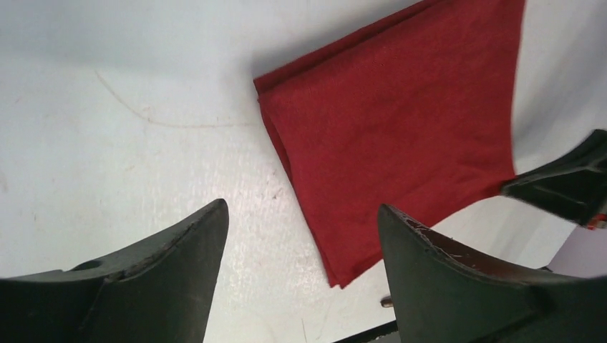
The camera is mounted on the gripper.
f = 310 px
The depth of the cloth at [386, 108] is 0.249 m.
Laterally, the cloth lies away from the gripper tips by 0.068 m right.
